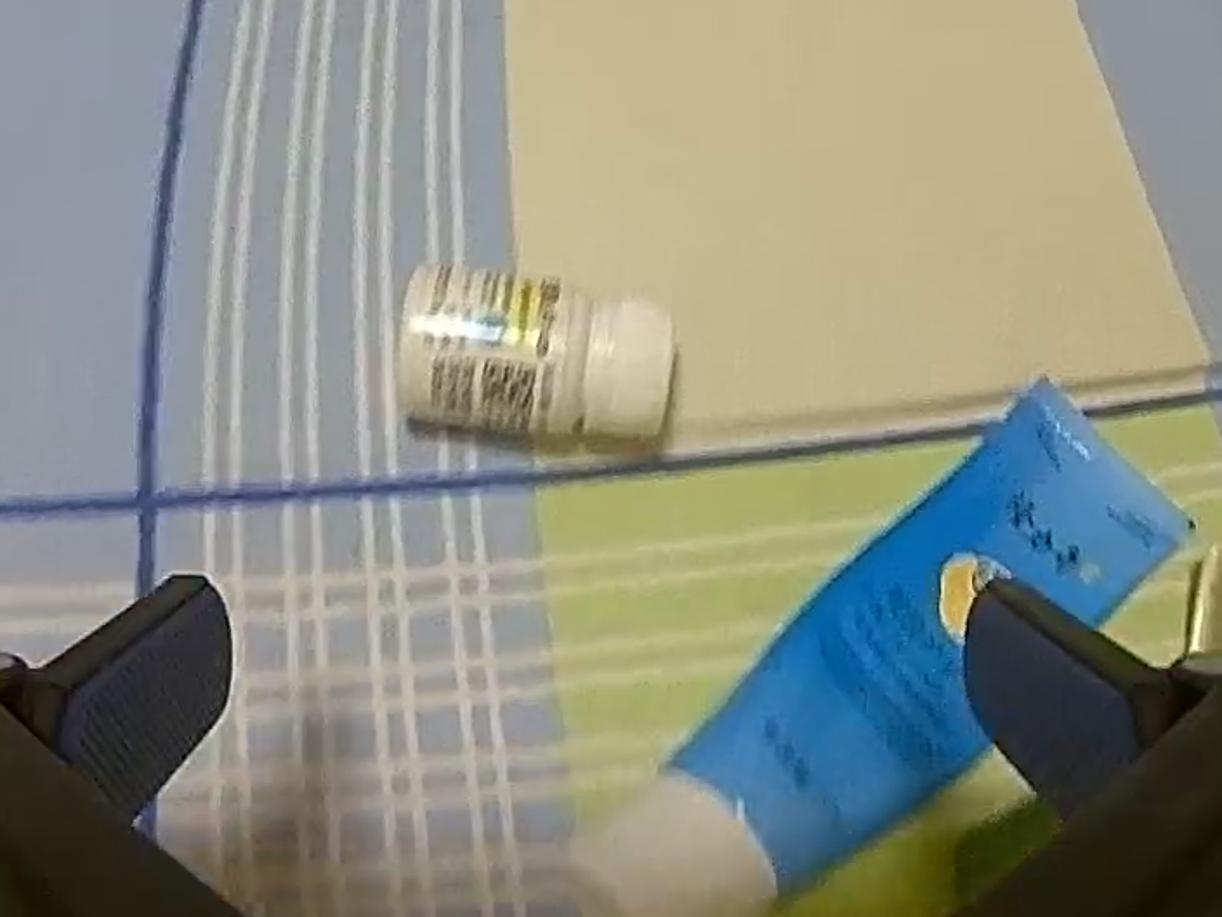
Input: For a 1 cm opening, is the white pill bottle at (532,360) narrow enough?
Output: No.
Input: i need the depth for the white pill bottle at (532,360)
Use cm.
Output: 22.3 cm.
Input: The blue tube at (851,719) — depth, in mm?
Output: 202 mm.
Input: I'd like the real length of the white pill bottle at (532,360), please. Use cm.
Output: 4.8 cm.
